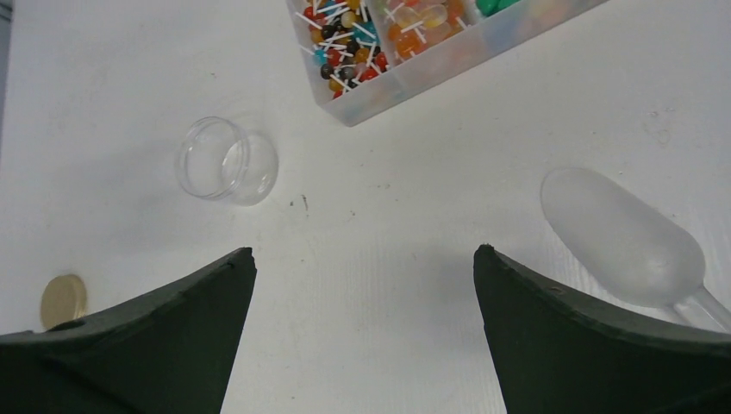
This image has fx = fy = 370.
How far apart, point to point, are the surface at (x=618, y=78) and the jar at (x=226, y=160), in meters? 0.389 m
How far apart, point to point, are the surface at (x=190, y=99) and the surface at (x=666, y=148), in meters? 0.493 m
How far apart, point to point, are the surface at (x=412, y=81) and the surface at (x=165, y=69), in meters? 0.362 m
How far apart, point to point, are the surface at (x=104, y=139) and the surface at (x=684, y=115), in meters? 0.661 m
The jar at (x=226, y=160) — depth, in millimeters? 432 mm
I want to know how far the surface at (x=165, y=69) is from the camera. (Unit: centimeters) 49.6 cm
